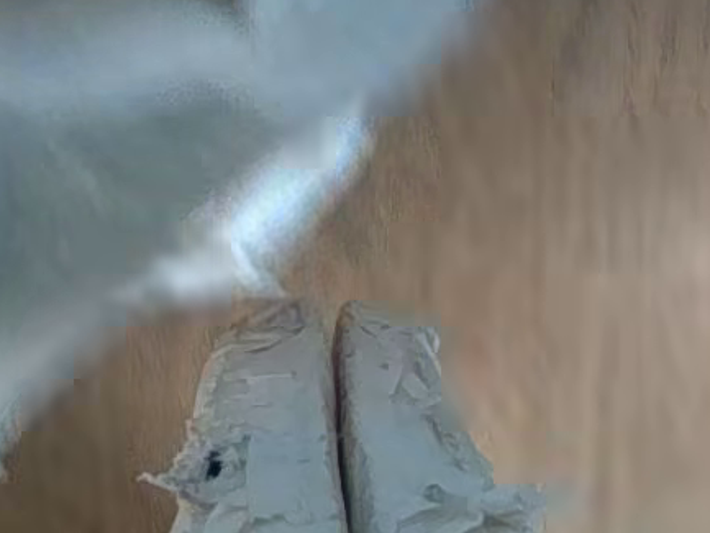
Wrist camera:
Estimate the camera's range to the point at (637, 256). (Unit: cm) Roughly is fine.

Close to 42 centimeters.

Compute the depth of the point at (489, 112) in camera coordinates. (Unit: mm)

Roughly 407 millimeters from the viewpoint.

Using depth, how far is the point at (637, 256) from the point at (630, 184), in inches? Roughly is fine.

Looks like 1 inch.

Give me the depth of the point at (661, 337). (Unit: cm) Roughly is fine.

Looks like 43 centimeters.

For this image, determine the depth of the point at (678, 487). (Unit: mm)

It's roughly 447 millimeters from the lens.

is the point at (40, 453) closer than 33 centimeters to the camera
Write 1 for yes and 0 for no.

0

